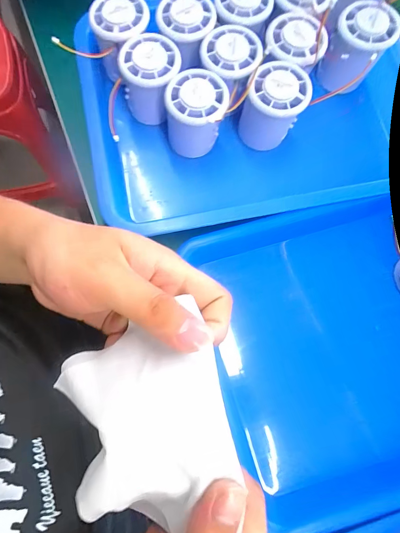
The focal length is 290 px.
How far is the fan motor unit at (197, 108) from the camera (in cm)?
28.1
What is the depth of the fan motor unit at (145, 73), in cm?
29.0
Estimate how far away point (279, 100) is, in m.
0.256
